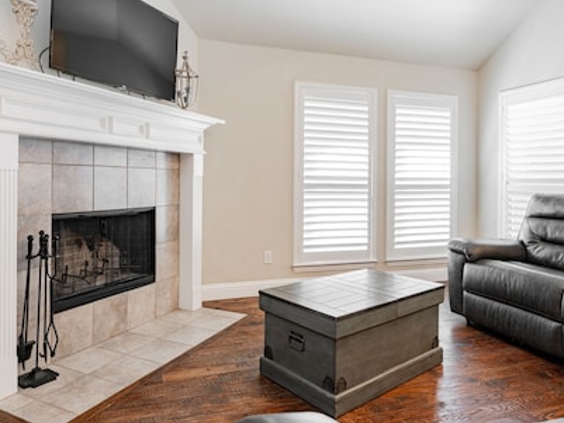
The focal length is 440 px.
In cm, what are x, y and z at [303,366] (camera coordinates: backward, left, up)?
(-235, -10, -79)

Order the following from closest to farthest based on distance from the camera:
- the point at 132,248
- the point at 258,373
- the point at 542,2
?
the point at 258,373 < the point at 132,248 < the point at 542,2

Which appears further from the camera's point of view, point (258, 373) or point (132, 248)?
point (132, 248)

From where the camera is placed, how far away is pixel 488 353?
3024 mm

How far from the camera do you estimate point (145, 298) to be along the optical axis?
3367mm

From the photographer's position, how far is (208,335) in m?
3.17

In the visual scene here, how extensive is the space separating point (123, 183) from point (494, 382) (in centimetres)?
262

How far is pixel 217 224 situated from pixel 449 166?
2.72 m

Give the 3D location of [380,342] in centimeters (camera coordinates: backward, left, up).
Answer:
(-242, -52, -69)

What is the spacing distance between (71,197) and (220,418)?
1546mm

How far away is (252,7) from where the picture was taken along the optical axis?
3.72 metres

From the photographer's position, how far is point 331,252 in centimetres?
452

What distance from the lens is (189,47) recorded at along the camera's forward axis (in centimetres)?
380

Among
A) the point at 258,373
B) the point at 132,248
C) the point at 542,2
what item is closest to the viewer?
the point at 258,373

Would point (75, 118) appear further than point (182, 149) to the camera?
No

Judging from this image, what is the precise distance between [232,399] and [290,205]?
2.27 meters

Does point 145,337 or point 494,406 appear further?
point 145,337

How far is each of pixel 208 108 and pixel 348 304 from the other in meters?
2.39

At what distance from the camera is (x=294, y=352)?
239cm

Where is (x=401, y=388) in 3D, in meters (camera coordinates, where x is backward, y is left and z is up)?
(-2.50, -0.64, -0.95)

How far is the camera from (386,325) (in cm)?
244

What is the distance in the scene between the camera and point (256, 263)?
4.26 m

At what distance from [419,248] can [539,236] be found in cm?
151
